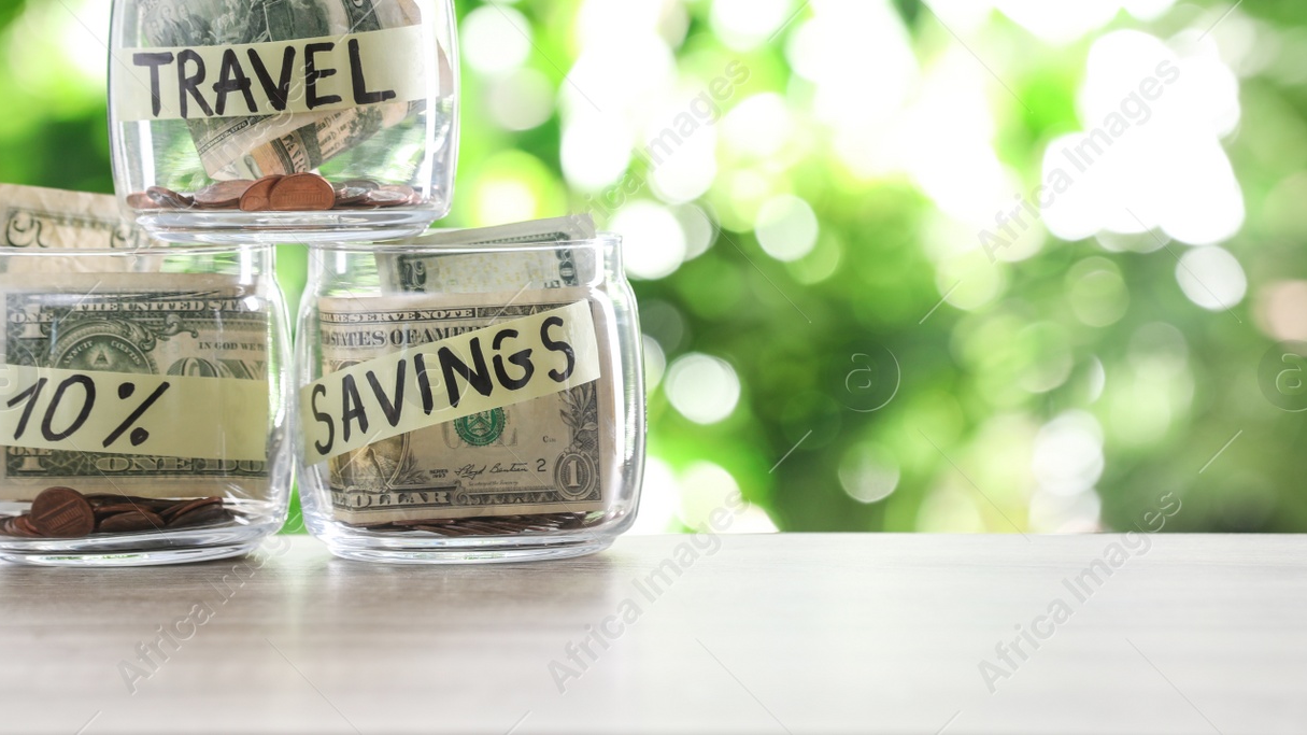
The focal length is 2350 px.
From the jar base at (287,226), how far is the glass jar at (468,399) (metres)? ~0.08 m
From the jar labeled travel at (283,72), how far is the dollar bill at (119,347) (metres)? ~0.10 m
From the jar rim at (467,250), how far is the pile of coins at (281,197) (metres)? ~0.06 m
From pixel (90,468), how far is pixel (242,460) (metres)? ~0.04 m
From pixel (523,533), how far is pixel (292,184) (metres)? ~0.12 m
How far away from the viewer does the pile of coins at (281,197) sit (metres)? Its depth is about 0.70 m.
Does the gap between the lens and the jar base at (287,226) exceed 1 m? Yes or no? No
Need depth of the jar labeled travel at (283,72) from the camera. (in metres) The camera is 0.70 m from the jar labeled travel at (283,72).
